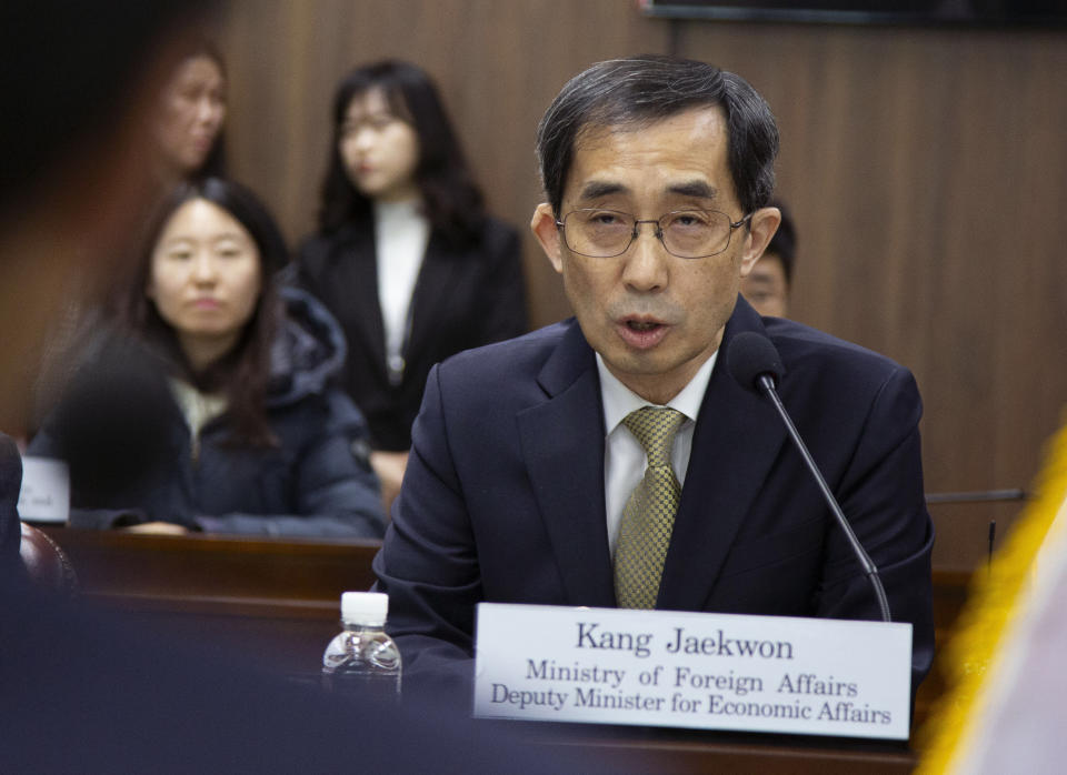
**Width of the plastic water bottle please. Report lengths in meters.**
0.06 m or so.

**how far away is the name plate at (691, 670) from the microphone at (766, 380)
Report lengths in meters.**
Close to 0.30 m.

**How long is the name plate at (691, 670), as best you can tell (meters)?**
Best guess, 0.28 m.

